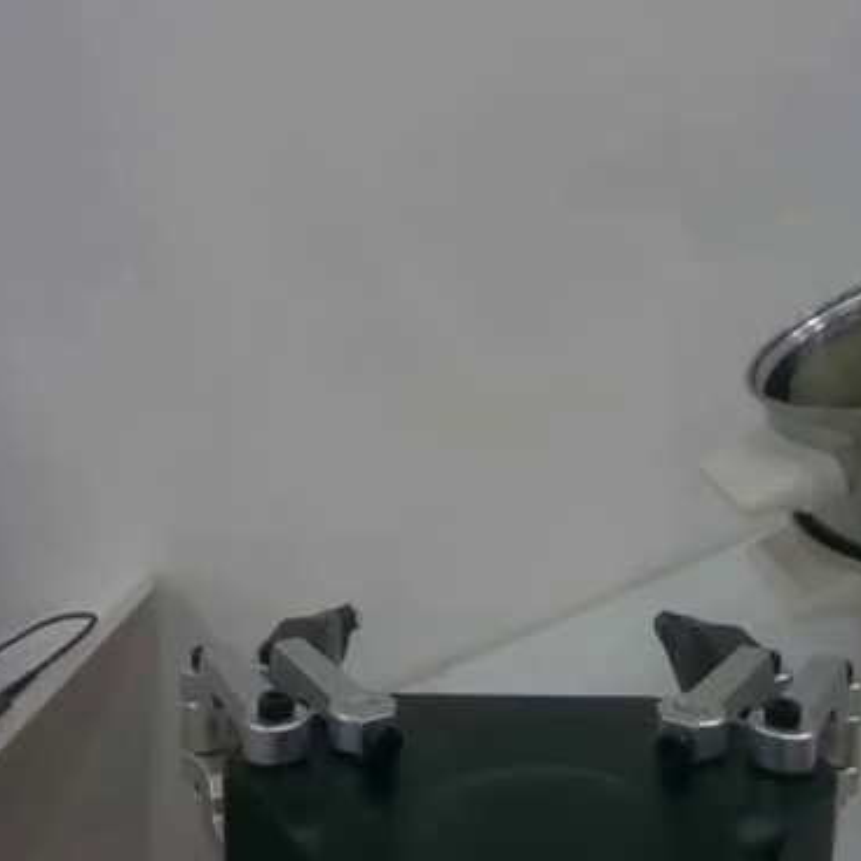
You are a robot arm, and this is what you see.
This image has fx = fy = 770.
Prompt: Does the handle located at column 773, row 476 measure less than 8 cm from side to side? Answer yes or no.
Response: yes

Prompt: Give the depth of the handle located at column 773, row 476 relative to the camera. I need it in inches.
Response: roughly 14.1 in

